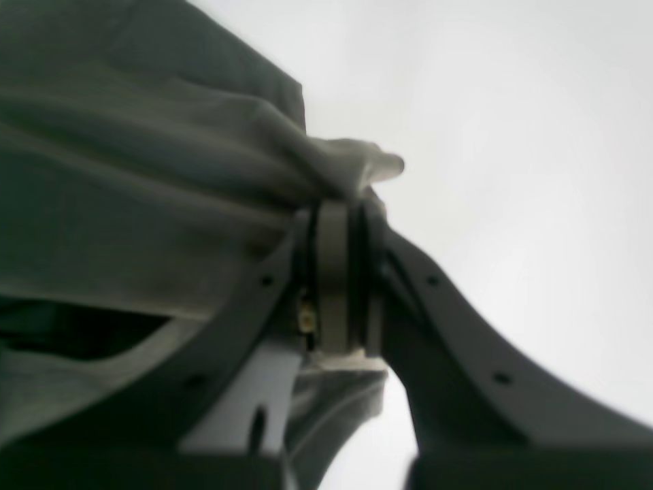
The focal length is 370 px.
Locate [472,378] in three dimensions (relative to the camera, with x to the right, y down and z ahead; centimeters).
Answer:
(2.3, 2.1, 5.6)

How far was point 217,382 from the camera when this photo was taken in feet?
0.190

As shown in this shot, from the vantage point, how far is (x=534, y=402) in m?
0.051

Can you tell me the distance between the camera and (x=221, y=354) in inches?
2.53

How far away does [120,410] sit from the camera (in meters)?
0.053

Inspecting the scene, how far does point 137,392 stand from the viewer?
5.7 cm

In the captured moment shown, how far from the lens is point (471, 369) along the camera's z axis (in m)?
0.058

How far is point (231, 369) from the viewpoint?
2.38 inches

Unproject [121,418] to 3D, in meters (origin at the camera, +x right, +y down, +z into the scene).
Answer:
(-0.027, 0.023, 0.052)

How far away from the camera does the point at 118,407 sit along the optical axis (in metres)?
0.054

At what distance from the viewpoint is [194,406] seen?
5.4 centimetres
